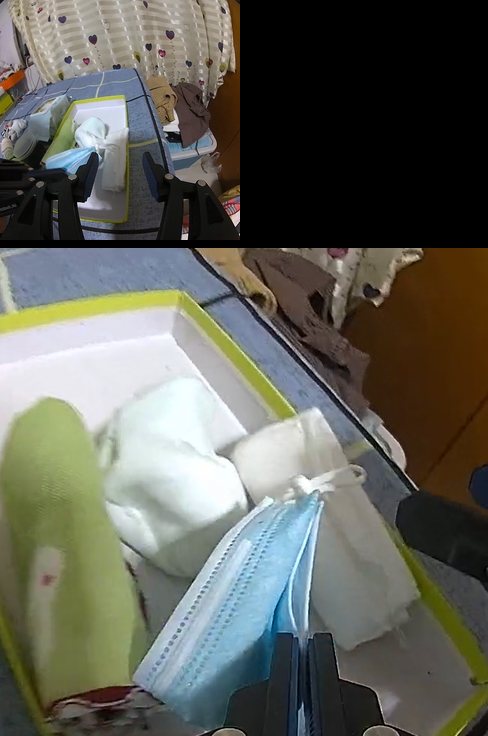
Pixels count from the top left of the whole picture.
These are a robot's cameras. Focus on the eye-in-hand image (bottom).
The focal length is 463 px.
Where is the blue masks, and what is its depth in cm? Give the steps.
Pixel: (225, 619)
Endpoints: (211, 554), (307, 618)
Size in pixels = √((307 − 211)² + (618 − 554)²) = 115 px
Physical size ≈ 3.3 cm
Depth = focal length × physical size ÷ size in pixels = 463 × 3.3 ÷ 115 = 13.3 cm
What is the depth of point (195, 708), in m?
0.112
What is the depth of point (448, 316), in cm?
85.1
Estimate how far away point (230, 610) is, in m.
0.125
